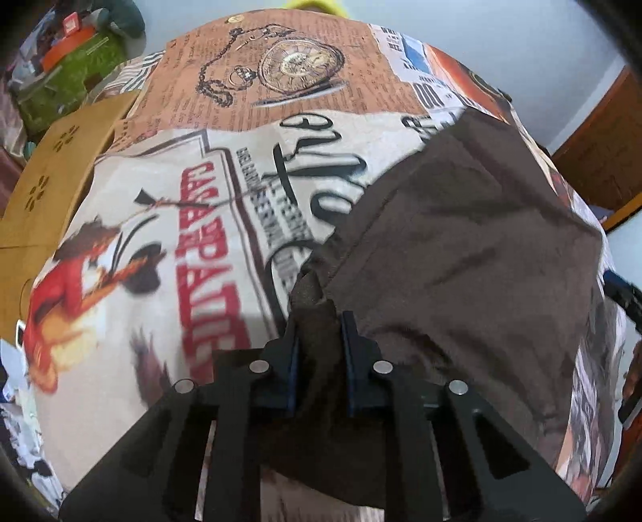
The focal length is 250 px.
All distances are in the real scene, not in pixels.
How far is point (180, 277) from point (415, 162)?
17.9 cm

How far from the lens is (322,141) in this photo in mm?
208

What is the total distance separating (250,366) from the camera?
76 millimetres

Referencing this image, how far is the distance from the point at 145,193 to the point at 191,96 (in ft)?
0.524

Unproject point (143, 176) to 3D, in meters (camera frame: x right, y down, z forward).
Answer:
(-0.189, -0.087, 0.200)

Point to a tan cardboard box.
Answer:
(48,177)

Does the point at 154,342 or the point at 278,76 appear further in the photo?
the point at 278,76

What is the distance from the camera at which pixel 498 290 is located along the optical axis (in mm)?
123

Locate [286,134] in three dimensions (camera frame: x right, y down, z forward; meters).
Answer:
(-0.037, -0.128, 0.229)

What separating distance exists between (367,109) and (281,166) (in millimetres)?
140

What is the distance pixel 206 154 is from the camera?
0.778 ft

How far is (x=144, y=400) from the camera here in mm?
94

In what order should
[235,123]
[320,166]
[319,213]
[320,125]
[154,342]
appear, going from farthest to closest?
1. [235,123]
2. [320,125]
3. [320,166]
4. [319,213]
5. [154,342]

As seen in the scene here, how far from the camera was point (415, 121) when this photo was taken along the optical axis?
0.244m

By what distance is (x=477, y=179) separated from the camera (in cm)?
15.9

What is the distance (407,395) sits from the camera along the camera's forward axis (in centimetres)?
6.2

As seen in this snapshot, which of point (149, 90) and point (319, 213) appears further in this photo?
point (149, 90)

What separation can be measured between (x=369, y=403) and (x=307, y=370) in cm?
3.7
